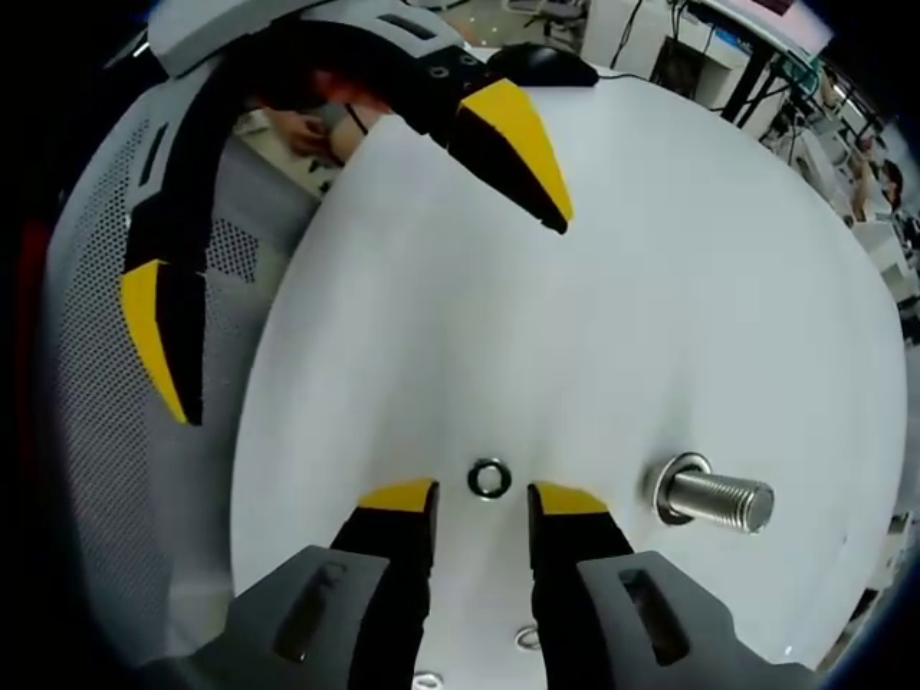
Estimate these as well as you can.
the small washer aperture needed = 1.9 cm
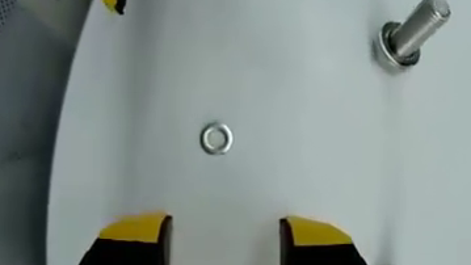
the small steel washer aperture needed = 2.0 cm
